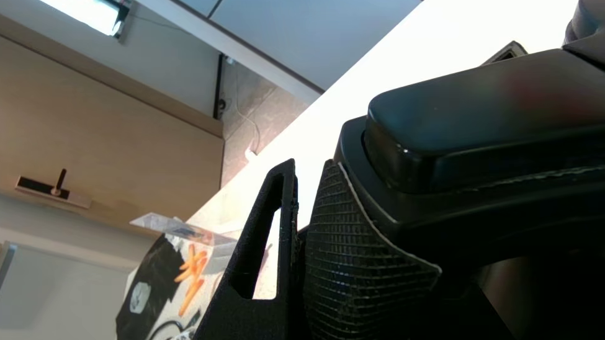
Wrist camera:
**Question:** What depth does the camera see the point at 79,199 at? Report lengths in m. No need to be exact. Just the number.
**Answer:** 2.3

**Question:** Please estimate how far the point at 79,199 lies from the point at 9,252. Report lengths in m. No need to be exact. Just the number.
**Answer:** 0.5

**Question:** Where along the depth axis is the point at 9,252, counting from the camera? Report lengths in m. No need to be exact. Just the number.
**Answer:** 1.8

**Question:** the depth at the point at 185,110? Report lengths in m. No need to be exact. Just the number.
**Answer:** 3.3

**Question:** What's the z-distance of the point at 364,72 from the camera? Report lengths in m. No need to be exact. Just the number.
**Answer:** 0.6

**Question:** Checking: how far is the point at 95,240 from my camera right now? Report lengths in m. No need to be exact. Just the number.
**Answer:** 2.3

